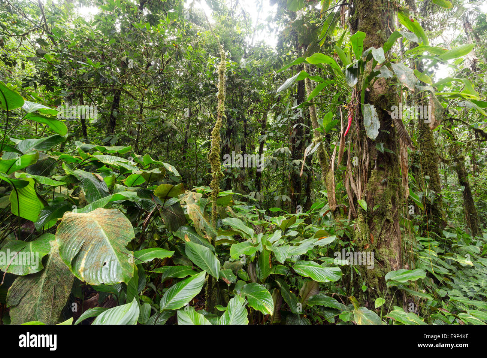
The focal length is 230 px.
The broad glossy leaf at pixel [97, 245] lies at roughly 51.2 inches from the camera.
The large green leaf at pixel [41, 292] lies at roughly 50.8 inches from the camera.
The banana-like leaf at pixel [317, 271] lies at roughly 67.6 inches from the camera.
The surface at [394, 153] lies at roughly 95.7 inches from the camera.
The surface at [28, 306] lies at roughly 49.7 inches from the camera.
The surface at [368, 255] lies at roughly 91.6 inches from the camera.
